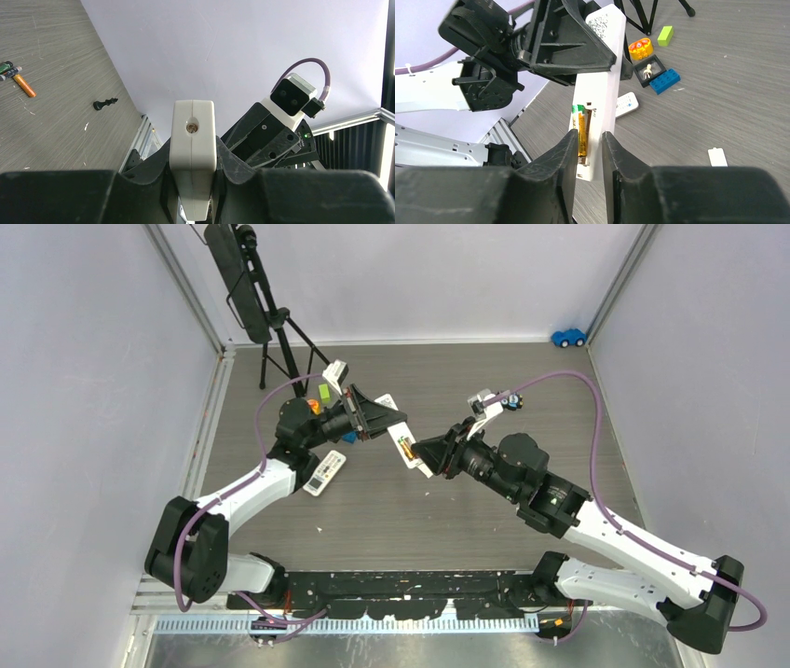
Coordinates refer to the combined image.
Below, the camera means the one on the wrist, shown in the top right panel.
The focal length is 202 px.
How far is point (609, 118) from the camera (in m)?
0.160
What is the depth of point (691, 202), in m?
0.031
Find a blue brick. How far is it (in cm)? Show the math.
Position in the image: (664, 80)
Opposite edges: (653, 89), (677, 73)
Apparent span = √((677 - 653)² + (89 - 73)²) = 29 px
Real span ≈ 6.6 cm
Depth = focal length · real span / apparent span = 202 · 6.6 / 29 = 46.0 cm
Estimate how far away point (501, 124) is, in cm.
75.3
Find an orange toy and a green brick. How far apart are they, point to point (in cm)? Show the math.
Orange toy: at (640, 48), depth ≈ 55.1 cm
Green brick: at (665, 34), depth ≈ 54.2 cm
Gap across the image ≈ 7.4 cm
Depth gap = 55.1 - 54.2 = 0.9 cm
Distance = √(gap across the image² + depth gap²) = √(7.4² + 0.9²) = 7.5 cm
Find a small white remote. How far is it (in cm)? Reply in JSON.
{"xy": [627, 104], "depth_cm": 49.0}
